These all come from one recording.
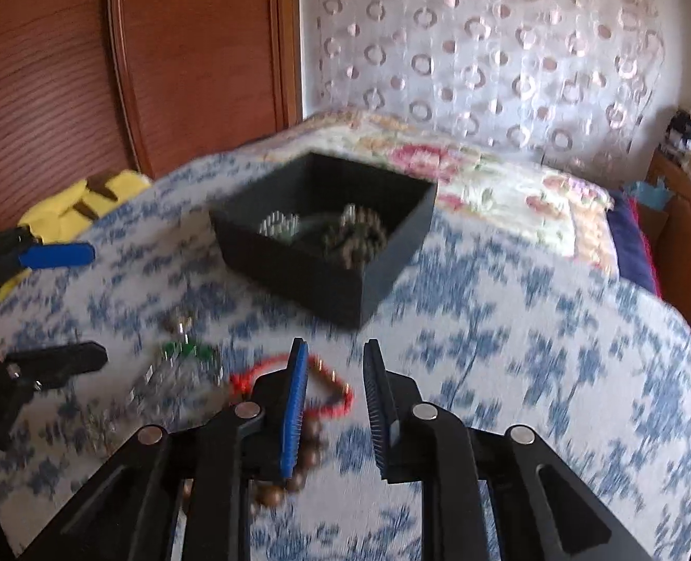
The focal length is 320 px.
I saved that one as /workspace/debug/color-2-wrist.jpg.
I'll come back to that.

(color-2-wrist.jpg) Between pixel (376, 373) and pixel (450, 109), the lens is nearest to pixel (376, 373).
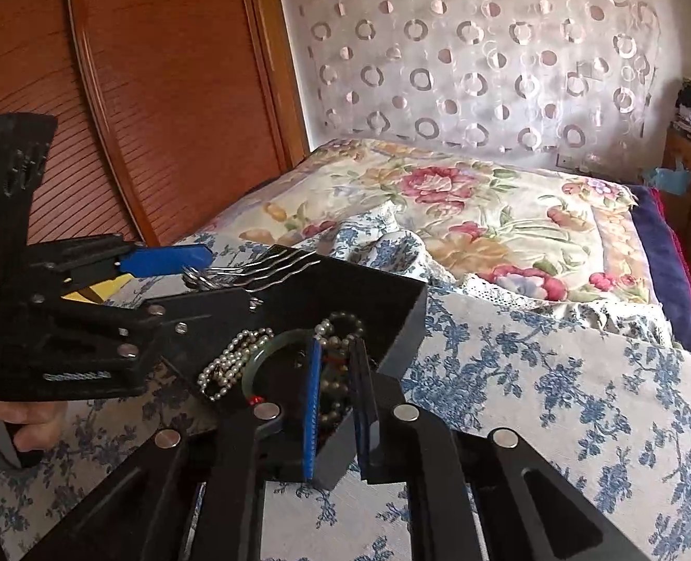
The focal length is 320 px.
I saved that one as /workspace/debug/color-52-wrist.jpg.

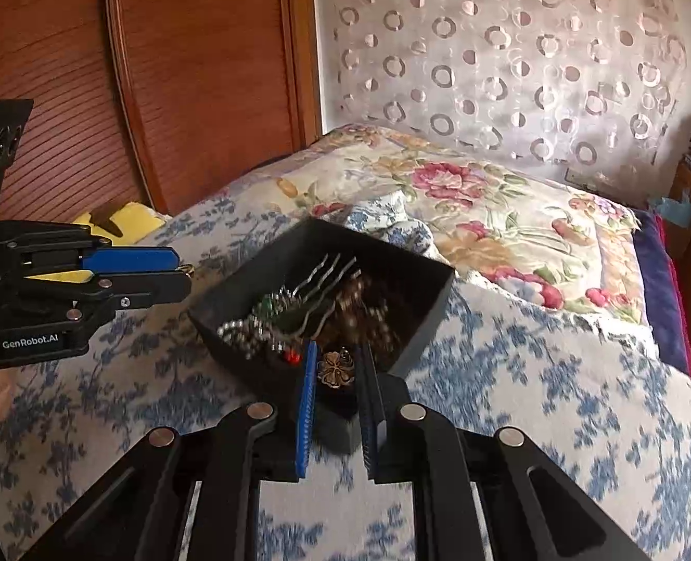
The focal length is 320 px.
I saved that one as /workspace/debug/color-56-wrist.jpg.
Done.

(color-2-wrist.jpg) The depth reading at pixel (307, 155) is 0.28 meters.
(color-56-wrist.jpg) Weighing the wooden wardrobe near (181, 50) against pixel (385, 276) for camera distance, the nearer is pixel (385, 276).
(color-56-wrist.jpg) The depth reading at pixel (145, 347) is 0.23 meters.
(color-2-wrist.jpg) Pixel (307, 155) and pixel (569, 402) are 0.30 meters apart.
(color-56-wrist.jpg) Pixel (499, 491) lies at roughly 0.06 meters from the camera.
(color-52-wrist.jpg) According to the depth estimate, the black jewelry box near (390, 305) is 0.21 meters from the camera.
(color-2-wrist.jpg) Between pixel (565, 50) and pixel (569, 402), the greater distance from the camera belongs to pixel (565, 50).
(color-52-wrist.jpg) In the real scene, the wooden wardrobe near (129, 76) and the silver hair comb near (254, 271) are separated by 0.87 meters, point to point.
